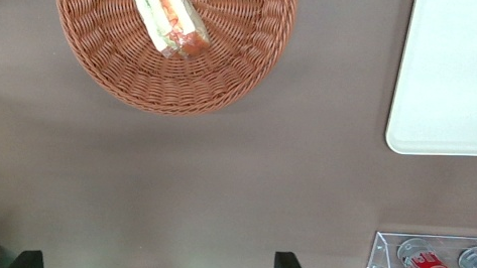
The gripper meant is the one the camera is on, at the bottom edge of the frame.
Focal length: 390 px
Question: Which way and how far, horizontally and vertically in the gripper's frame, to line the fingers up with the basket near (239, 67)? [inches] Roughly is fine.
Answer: 3 in right, 3 in up

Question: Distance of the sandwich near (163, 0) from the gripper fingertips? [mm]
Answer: roughly 336 mm

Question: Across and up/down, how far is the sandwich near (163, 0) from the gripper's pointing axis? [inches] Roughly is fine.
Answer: 1 in left, 6 in up

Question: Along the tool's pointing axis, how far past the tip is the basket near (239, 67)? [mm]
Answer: roughly 381 mm

